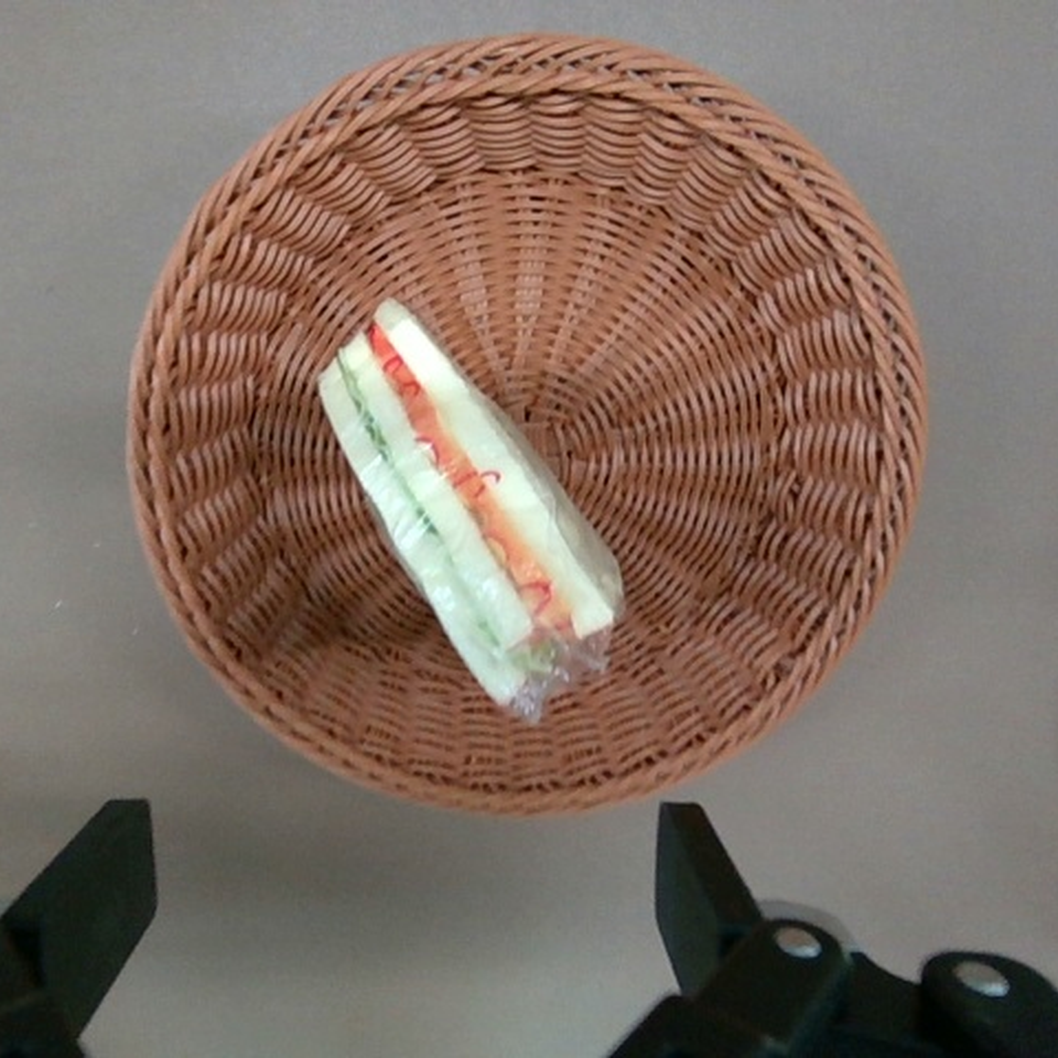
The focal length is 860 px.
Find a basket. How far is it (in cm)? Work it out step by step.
Pixel: (735, 309)
Edges: (128, 425), (924, 425)
Span in the image = 924 - 128 = 796 px
True span ≈ 28.4 cm
Depth = focal length * true span / span in the image = 860 * 28.4 / 796 = 30.7 cm
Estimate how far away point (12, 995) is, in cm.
9.3
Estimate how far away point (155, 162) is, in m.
0.329
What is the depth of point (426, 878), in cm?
43.8
